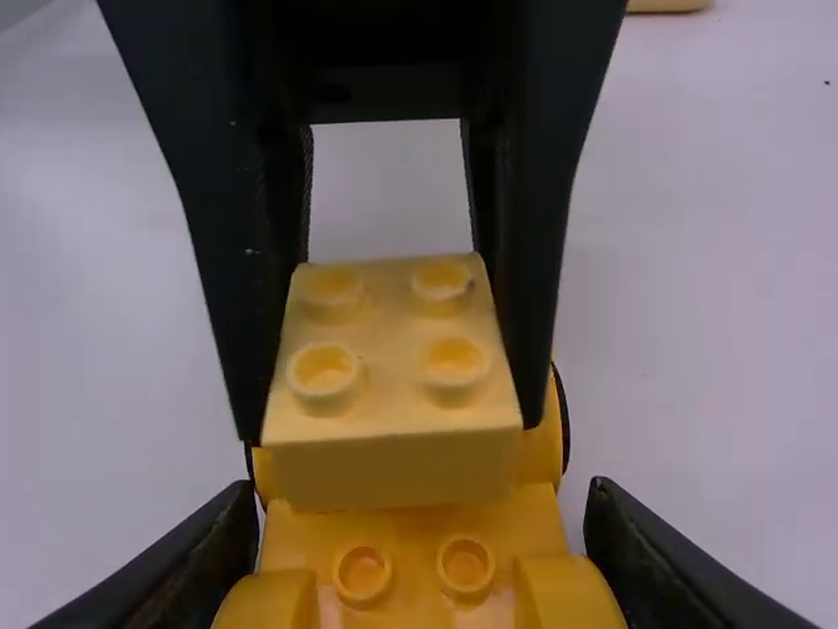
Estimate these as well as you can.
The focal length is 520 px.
Input: Can you estimate how wide the yellow block near (x=394, y=412) actually is? (Unit: mm)
Output: 34 mm
Input: What's the range from the camera to the yellow block near (x=394, y=412)? (Unit: mm)
Output: 70 mm
